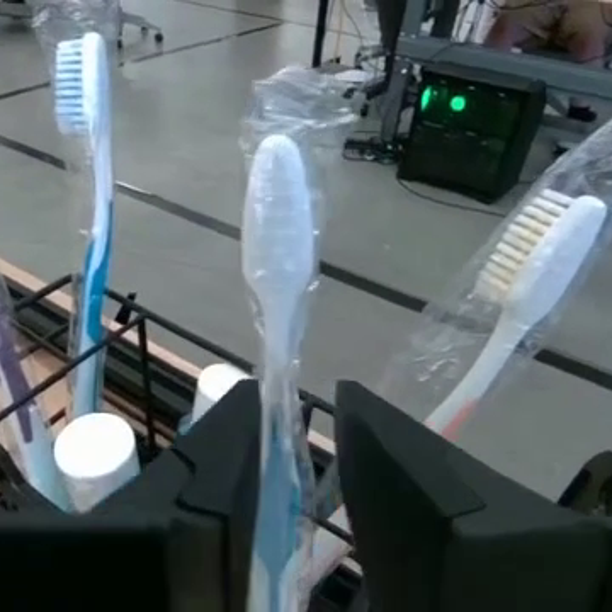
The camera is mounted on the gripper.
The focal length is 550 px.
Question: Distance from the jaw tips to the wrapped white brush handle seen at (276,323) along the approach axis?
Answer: 0.9 cm

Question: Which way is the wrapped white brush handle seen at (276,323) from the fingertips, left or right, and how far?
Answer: 0.4 cm to the left

